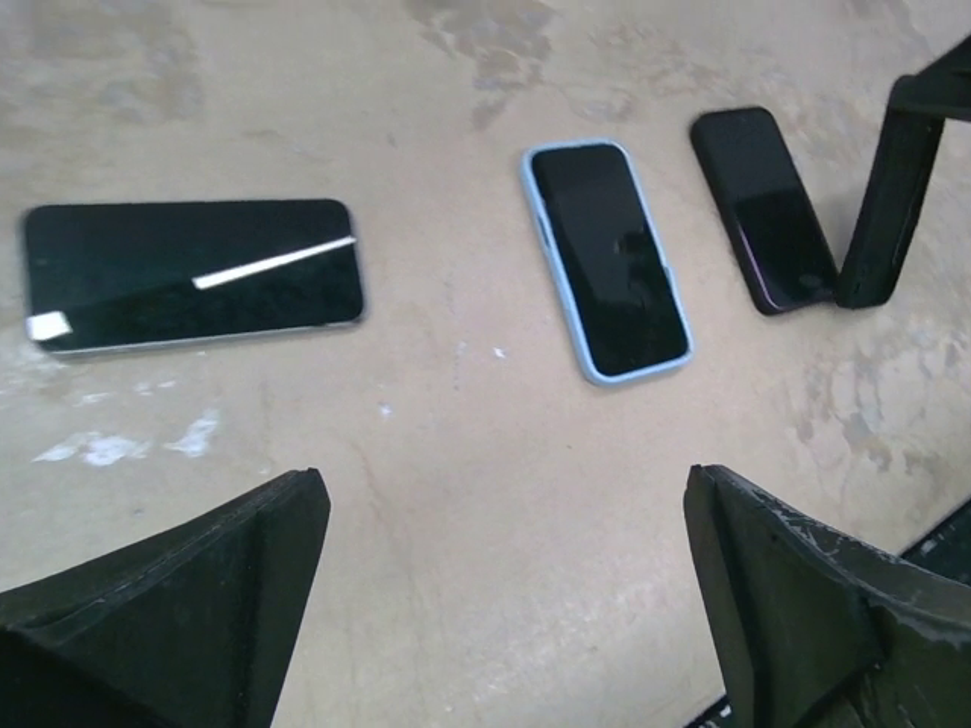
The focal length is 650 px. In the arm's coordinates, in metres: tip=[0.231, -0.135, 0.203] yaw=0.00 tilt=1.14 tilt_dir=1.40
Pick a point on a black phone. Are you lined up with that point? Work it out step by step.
Black phone: pixel (155, 273)
Going straight down, the gripper lands at: (387, 522)
Error right in the image ≈ -0.117 m
Error up in the image ≈ 0.110 m
Image right, in the arm's axes = (cos(yaw), sin(yaw)) = (cos(0.00), sin(0.00)) = (1.000, 0.000)
Image up, in the arm's axes = (-sin(yaw), cos(yaw)) = (0.000, 1.000)
Move = error right × image right + error up × image up = -0.117 × (1.000, 0.000) + 0.110 × (0.000, 1.000) = (-0.117, 0.110) m
New position = tip + move = (0.231, -0.135) + (-0.117, 0.110) = (0.114, -0.025) m
Distance to move = √((-0.117)² + 0.110²) = 0.161 m
Lined up (within 0.02 m)? 0.161 ≥ 0.02, so no
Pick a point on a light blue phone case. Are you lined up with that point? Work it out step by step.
Light blue phone case: pixel (597, 378)
Going straight down, the gripper lands at: (387, 522)
Error right in the image ≈ 0.111 m
Error up in the image ≈ 0.083 m
Image right, in the arm's axes = (cos(yaw), sin(yaw)) = (cos(0.00), sin(0.00)) = (1.000, 0.000)
Image up, in the arm's axes = (-sin(yaw), cos(yaw)) = (0.000, 1.000)
Move = error right × image right + error up × image up = 0.111 × (1.000, 0.000) + 0.083 × (0.000, 1.000) = (0.111, 0.083) m
New position = tip + move = (0.231, -0.135) + (0.111, 0.083) = (0.342, -0.052) m
Distance to move = √(0.111² + 0.083²) = 0.139 m
Lined up (within 0.02 m)? 0.139 ≥ 0.02, so no
